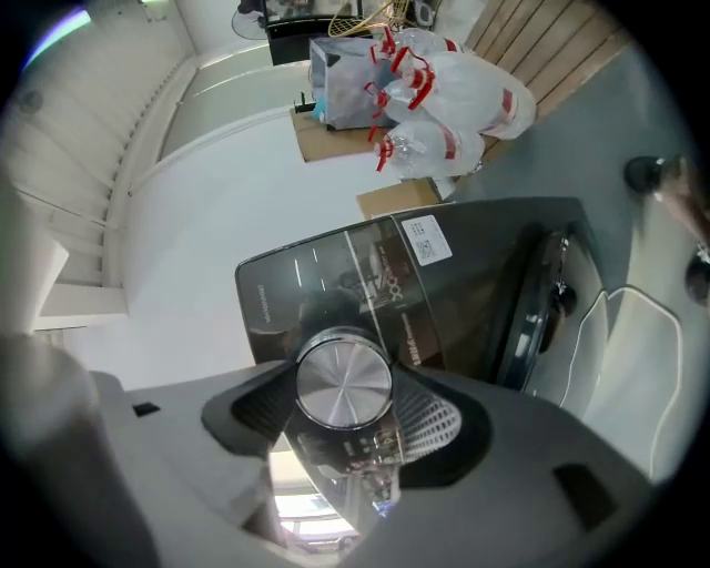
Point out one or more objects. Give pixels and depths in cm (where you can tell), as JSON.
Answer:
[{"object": "dark glossy control panel", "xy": [399, 305]}, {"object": "dial", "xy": [344, 377], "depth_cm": 8.7}]

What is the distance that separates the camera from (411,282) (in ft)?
0.406

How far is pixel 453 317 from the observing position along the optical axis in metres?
0.119

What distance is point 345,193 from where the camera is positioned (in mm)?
910

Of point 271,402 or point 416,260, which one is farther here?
point 416,260

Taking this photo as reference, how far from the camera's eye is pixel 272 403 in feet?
0.219

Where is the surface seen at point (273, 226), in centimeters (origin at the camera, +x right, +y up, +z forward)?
(-41.0, 31.1, 85.9)

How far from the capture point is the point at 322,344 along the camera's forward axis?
89mm

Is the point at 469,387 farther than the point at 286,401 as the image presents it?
No

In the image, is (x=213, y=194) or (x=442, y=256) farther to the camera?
(x=213, y=194)

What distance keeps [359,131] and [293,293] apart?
1322 mm

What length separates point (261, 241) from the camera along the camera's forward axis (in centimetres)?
84.6

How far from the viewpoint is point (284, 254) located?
0.121m

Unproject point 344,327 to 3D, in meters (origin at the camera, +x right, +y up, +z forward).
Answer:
(-0.002, -0.027, 0.101)

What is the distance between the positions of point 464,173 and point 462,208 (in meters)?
0.845

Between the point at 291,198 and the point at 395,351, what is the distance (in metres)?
1.009

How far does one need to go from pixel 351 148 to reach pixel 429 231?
3.744ft

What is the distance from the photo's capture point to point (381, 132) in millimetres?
887
